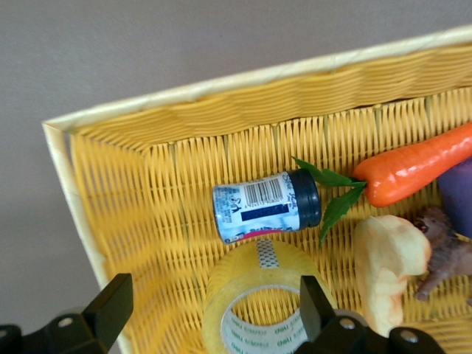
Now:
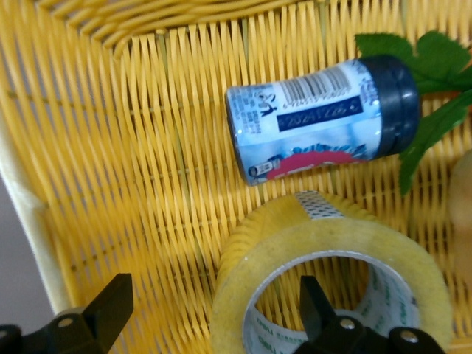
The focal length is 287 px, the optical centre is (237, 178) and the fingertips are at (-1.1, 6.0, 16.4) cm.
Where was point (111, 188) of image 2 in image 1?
[139, 238]
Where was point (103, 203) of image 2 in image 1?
[135, 249]
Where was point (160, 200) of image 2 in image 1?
[169, 243]
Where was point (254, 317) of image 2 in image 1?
[229, 318]
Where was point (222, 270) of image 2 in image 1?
[209, 289]
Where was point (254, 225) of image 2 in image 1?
[228, 264]
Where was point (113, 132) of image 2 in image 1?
[140, 202]
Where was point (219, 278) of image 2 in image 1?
[207, 295]
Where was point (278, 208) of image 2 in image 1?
[244, 254]
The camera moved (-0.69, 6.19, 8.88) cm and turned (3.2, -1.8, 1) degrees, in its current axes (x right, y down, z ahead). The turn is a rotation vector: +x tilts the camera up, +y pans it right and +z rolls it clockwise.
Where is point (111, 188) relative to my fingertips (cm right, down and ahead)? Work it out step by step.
Same point in image 1: (139, 238)
Lens distortion: small
Corrected for the turn = (139, 238) rotated by (-3.2, 1.8, -1) degrees = (149, 256)
Shift in y = 256 − 188 = 68 px
Pixels from centre = 256 − 178 = 78 px
Depth = (focal length × move down − pixels from centre × move ahead) ÷ shift = (287 × 6.19 − 78 × 8.88) ÷ 68 = (1776.53 − 692.64) ÷ 68 = 1083.89 ÷ 68 = 15.9 cm
Right of the camera = (x − centre x) × depth ÷ focal length = (111 − 237) × 15.9 ÷ 287 = -7.0 cm
Down from the camera = (y − centre y) × depth ÷ focal length = (188 − 178) × 15.9 ÷ 287 = 0.6 cm
From the fingertips = (right, down, depth) − fingertips = (-7.0, 0.6, 15.9) − (-1.1, 6.0, 16.4) = (-5.9, -5.4, -0.5) cm
Would the fingertips close on that exact spot? no
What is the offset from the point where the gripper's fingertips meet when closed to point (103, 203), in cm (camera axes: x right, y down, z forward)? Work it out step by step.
Same point in image 1: (135, 249)
Lens distortion: small
Corrected for the turn = (135, 249) rotated by (-3.2, 1.8, -1) degrees = (145, 267)
Shift in y = 267 − 203 = 64 px
Pixels from centre = 267 − 178 = 89 px
Depth = (focal length × move down − pixels from centre × move ahead) ÷ shift = (287 × 6.19 − 89 × 8.88) ÷ 64 = (1776.53 − 790.32) ÷ 64 = 986.21 ÷ 64 = 15.4 cm
Right of the camera = (x − centre x) × depth ÷ focal length = (103 − 237) × 15.4 ÷ 287 = -7.2 cm
Down from the camera = (y − centre y) × depth ÷ focal length = (203 − 178) × 15.4 ÷ 287 = 1.3 cm
From the fingertips = (right, down, depth) − fingertips = (-7.2, 1.3, 15.4) − (-1.1, 6.0, 16.4) = (-6.1, -4.7, -1.0) cm
Would the fingertips close on that exact spot? no
